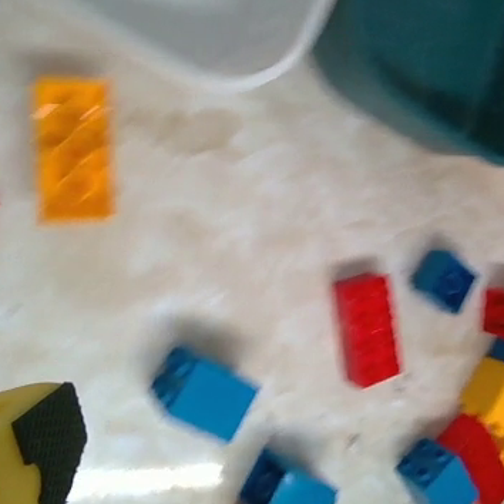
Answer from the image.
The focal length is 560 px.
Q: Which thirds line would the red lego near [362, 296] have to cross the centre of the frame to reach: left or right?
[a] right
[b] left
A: [b] left
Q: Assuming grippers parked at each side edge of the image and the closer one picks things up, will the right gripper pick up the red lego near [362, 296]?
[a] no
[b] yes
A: [b] yes
